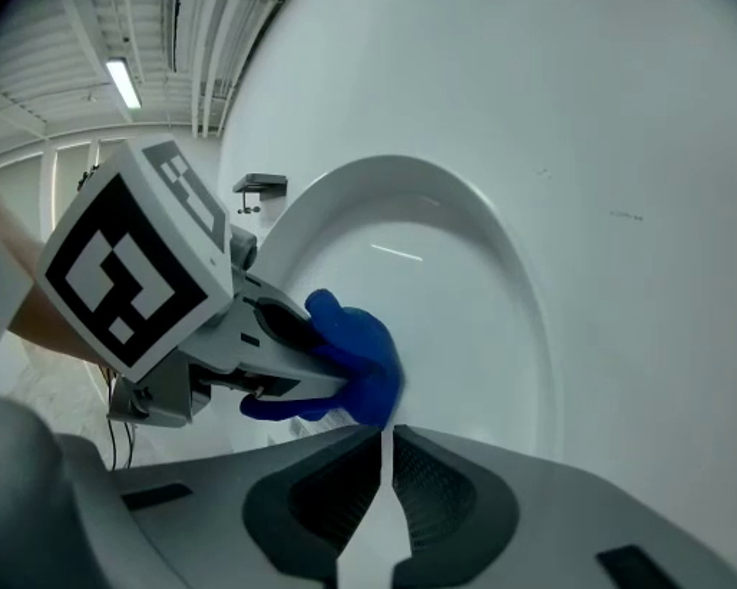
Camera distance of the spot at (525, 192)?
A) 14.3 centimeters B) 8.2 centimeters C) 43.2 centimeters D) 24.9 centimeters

A)

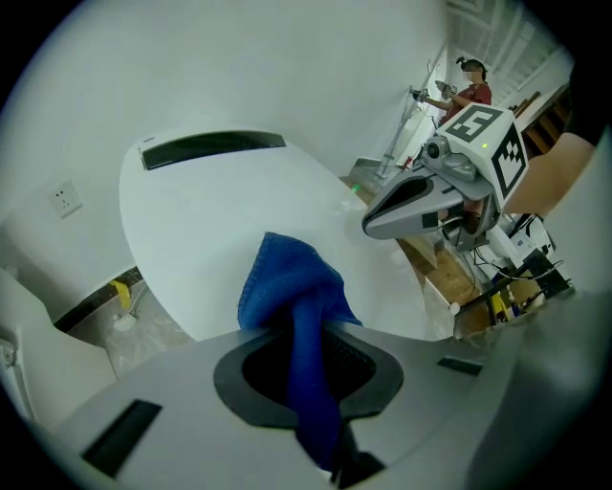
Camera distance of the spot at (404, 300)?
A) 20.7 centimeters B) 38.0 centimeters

A)

